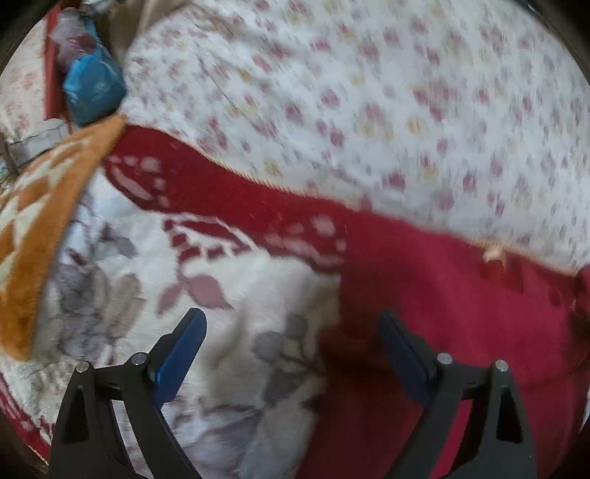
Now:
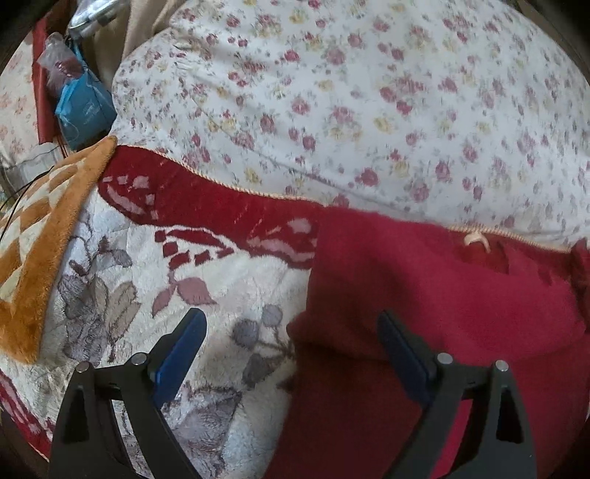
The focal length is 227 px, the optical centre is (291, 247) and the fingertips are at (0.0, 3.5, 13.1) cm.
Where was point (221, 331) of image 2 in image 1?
[240, 341]
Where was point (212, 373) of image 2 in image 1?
[230, 389]
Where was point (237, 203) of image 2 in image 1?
[254, 195]
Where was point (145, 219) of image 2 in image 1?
[153, 205]
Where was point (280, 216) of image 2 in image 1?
[302, 213]
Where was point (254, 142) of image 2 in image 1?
[277, 133]
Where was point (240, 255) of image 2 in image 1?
[259, 254]
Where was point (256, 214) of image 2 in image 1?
[275, 209]
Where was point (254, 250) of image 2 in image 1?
[274, 250]
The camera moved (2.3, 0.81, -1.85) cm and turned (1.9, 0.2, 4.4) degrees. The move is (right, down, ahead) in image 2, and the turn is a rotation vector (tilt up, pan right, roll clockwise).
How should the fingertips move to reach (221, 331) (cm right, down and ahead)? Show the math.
In image 1: (240, 341)
Lens distortion: too large to triangulate
Estimated depth ≈ 16.3 cm
Right of the camera ≈ -5.5 cm
Down from the camera ≈ 6.5 cm
From the fingertips = (right, down, depth) - fingertips = (-5.5, 6.5, 16.3) - (0.0, 3.5, 13.1) = (-5.5, 3.0, 3.2) cm
Would the fingertips close on that exact spot? no
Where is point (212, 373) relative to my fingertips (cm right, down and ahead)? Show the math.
In image 1: (230, 389)
Lens distortion: too large to triangulate
Estimated depth ≈ 13.6 cm
Right of the camera ≈ -5.6 cm
Down from the camera ≈ 8.9 cm
From the fingertips = (right, down, depth) - fingertips = (-5.6, 8.9, 13.6) - (0.0, 3.5, 13.1) = (-5.6, 5.4, 0.5) cm
Would the fingertips close on that exact spot? no
